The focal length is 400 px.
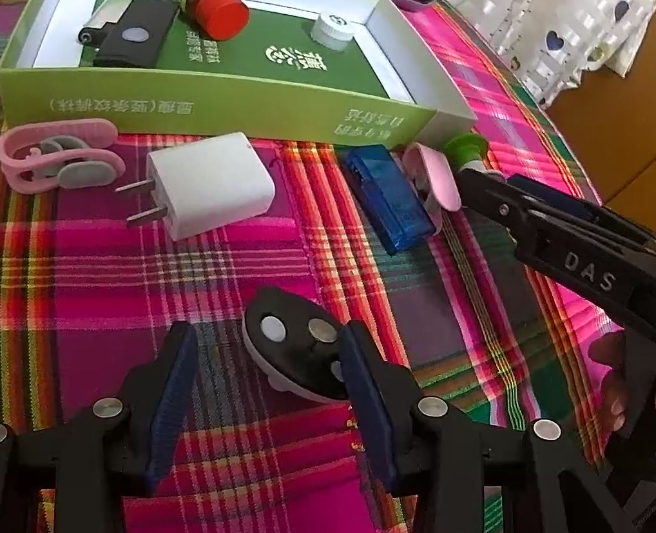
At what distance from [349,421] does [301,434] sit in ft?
0.06

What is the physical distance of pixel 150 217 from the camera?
0.13 meters

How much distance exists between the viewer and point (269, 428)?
12.2cm

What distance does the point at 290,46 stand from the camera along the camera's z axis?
0.727ft

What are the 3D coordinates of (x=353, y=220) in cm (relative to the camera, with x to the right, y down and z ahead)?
(1.2, -2.1, 17.9)

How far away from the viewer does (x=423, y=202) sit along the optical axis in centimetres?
18.7

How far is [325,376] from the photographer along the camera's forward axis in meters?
0.12

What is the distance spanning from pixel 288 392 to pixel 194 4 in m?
0.20

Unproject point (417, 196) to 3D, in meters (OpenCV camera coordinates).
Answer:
(0.042, -0.032, 0.181)

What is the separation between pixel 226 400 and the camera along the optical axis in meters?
0.12

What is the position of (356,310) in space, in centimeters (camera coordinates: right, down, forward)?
(1.2, 1.8, 15.7)

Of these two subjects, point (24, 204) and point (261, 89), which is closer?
point (24, 204)

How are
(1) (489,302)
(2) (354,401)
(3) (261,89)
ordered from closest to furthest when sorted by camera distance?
(2) (354,401) → (3) (261,89) → (1) (489,302)

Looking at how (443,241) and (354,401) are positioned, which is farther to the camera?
(443,241)

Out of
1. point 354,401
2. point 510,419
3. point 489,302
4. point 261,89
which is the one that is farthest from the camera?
point 489,302

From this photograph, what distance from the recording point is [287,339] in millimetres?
118

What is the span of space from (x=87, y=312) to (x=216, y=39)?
0.17 m

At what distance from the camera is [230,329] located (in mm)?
131

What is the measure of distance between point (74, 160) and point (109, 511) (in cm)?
11.7

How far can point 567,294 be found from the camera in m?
0.24

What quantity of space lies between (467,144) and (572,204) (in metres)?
0.07

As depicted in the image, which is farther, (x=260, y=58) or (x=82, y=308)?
(x=260, y=58)
